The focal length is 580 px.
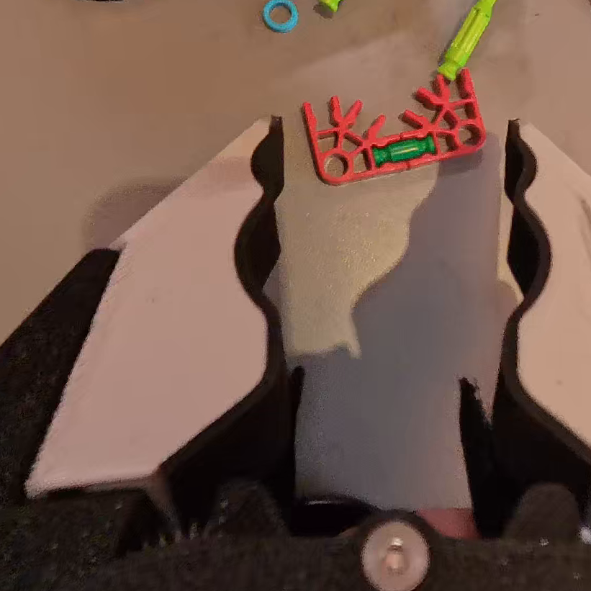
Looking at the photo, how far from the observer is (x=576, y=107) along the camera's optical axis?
6.04 inches

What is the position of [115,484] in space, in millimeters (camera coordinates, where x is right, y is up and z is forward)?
(-18, -19, 70)

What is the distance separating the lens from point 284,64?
158 mm

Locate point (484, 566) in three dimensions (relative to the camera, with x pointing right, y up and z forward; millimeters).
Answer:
(17, -23, 54)

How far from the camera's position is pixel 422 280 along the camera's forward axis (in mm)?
159

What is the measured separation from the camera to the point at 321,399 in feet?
0.532

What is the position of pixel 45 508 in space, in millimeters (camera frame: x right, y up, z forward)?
(-24, -20, 69)

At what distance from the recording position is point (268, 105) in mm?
158

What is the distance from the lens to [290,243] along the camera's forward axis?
0.160m

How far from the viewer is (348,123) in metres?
0.153

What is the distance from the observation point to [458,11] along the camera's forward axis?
0.154 m

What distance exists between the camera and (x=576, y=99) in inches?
6.03

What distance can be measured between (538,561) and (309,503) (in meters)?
0.110
